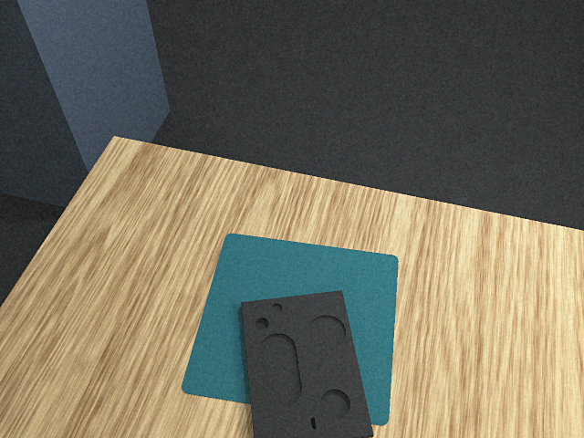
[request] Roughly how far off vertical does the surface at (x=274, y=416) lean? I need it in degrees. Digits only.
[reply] 90
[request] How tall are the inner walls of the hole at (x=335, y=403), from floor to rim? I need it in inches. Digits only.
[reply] 0.2
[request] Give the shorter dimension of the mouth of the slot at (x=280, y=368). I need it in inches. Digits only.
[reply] 1.9
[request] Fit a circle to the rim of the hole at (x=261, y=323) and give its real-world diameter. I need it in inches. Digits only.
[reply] 0.7
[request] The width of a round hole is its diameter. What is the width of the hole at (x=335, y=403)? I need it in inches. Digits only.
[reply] 1.4
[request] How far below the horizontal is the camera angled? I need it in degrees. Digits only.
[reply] 52
